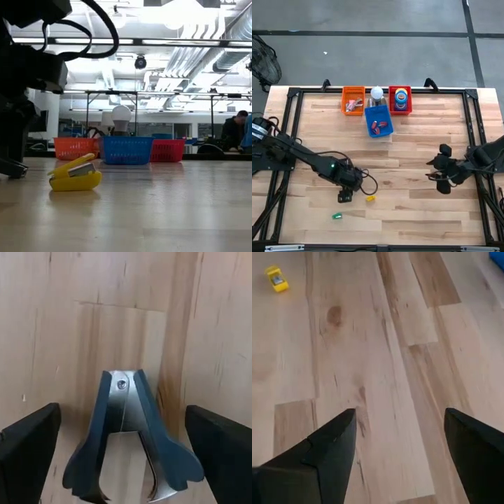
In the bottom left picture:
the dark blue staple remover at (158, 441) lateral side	right
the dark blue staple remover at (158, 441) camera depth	3.4 inches
